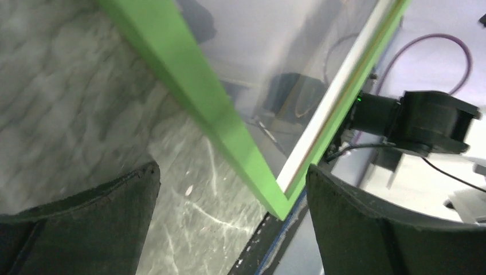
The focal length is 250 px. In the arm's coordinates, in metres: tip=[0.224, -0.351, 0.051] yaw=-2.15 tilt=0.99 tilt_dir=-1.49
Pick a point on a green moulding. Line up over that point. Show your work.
Green moulding: pixel (149, 21)
Where the gripper would land: (191, 151)
Error right in the picture ~ -0.037 m
Error up in the picture ~ 0.079 m
Picture right, in the arm's axes = (cos(yaw), sin(yaw)) = (cos(-2.15), sin(-2.15)) = (-0.547, -0.837)
Picture up, in the arm's axes = (-sin(yaw), cos(yaw)) = (0.837, -0.547)
Move = error right * picture right + error up * picture up = -0.037 * (-0.547, -0.837) + 0.079 * (0.837, -0.547) = (0.086, -0.012) m
Goal = tip + move = (0.224, -0.351) + (0.086, -0.012) = (0.310, -0.363) m
Length of the move = sqrt(0.086**2 + (-0.012)**2) = 0.087 m
Lined up before moving (within 0.02 m)? 0.087 >= 0.02, so no
